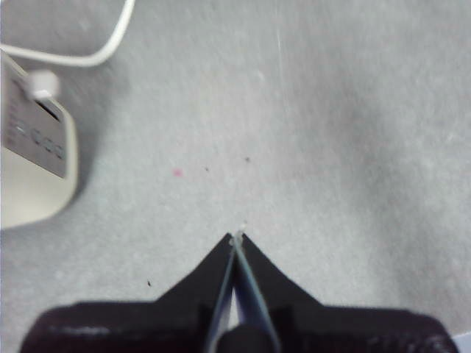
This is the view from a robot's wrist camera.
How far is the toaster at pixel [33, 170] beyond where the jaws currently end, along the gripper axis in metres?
about 0.169 m
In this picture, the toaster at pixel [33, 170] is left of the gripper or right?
left
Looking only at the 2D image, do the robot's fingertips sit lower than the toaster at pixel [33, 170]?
yes
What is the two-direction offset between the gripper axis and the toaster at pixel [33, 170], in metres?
0.188 m to the left, 0.033 m down
